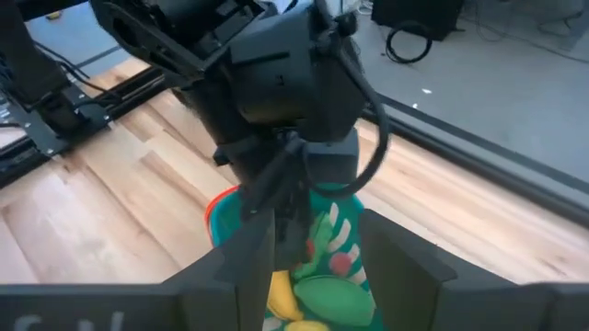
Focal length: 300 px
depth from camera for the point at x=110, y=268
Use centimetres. The distance from the camera to the point at x=110, y=268 is 40.4 centimetres.
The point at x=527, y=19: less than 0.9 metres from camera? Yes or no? No
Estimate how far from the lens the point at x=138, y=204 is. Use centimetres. The camera sees the point at x=138, y=204 at a depth of 46.5 centimetres.
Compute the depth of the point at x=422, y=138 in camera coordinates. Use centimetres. The point at x=422, y=138 has a depth from the camera of 49.7 centimetres.
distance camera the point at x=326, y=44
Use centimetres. The point at x=326, y=44 appears at a camera distance of 15.8 centimetres.
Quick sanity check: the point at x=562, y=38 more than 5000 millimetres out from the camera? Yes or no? No
